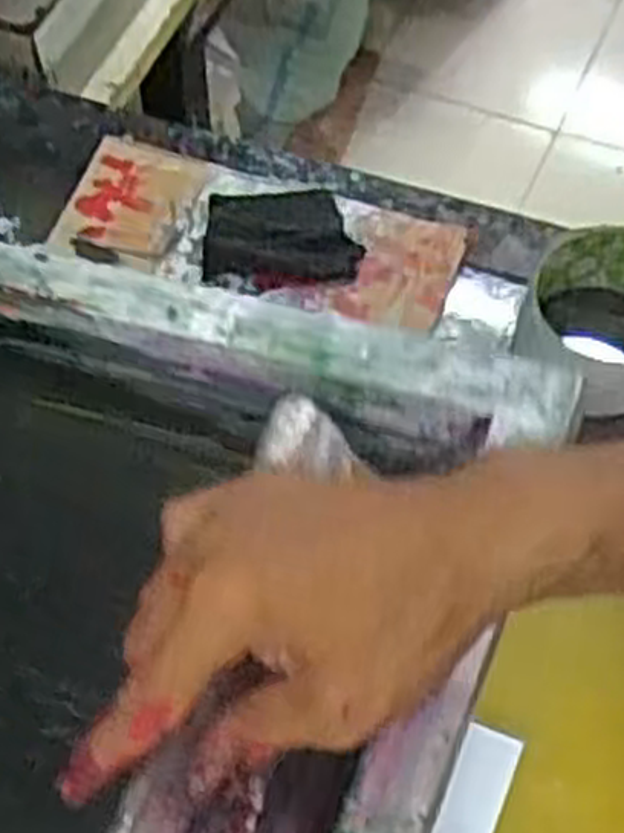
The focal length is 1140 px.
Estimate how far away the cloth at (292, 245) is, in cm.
61.9
